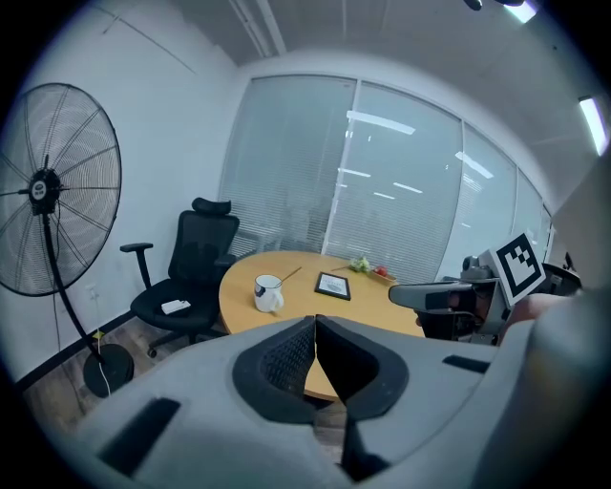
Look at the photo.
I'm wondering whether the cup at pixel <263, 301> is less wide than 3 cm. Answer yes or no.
No.
